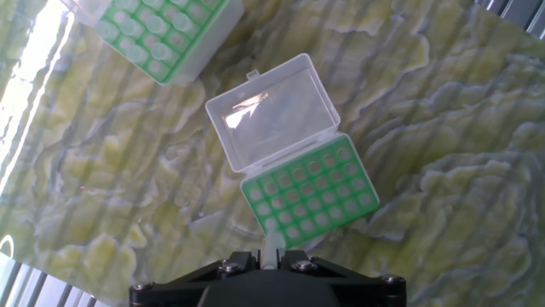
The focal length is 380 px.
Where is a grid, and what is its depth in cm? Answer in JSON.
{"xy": [312, 194], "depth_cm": 39.7}
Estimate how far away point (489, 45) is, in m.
0.50
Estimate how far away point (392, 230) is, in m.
0.54
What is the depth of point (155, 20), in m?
0.37
